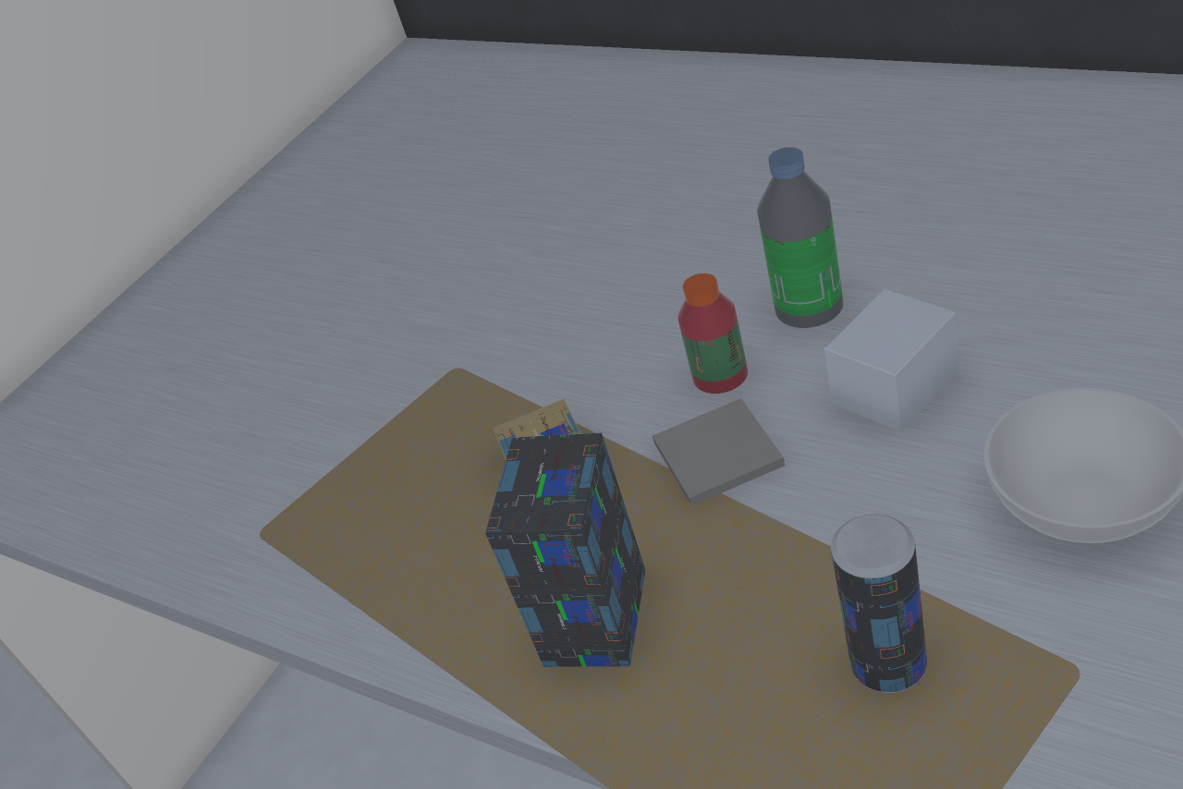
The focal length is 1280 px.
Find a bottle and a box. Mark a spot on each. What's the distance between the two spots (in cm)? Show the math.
Bottle: pixel (712, 336), depth ≈ 111.0 cm
Box: pixel (568, 550), depth ≈ 87.0 cm
Offset in the image plane ≈ 19.7 cm
Depth offset = 111.0 − 87.0 = 24.0 cm
Straight-line distance = √(offset in the image plane² + depth offset²) = √(19.7² + 24.0²) = 31.0 cm
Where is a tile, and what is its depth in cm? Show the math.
Location: (717, 451)
Opposite edges: (671, 470), (764, 431)
Size in pixels = √((764 − 671)² + (470 − 431)²) = 101 px
Real size ≈ 8.7 cm
Distance = focal length × real size ÷ size in pixels = 1280 × 8.7 ÷ 101 = 110.3 cm
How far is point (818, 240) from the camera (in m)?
1.131
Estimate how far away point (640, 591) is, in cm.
100.0
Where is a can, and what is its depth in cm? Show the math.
Location: (880, 601)
Opposite edges: (841, 610), (920, 597)
Size in pixels = √((920 − 841)² + (610 − 597)²) = 80 px
Real size ≈ 5.2 cm
Distance = focal length × real size ÷ size in pixels = 1280 × 5.2 ÷ 80 = 83.2 cm
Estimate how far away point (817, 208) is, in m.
1.116
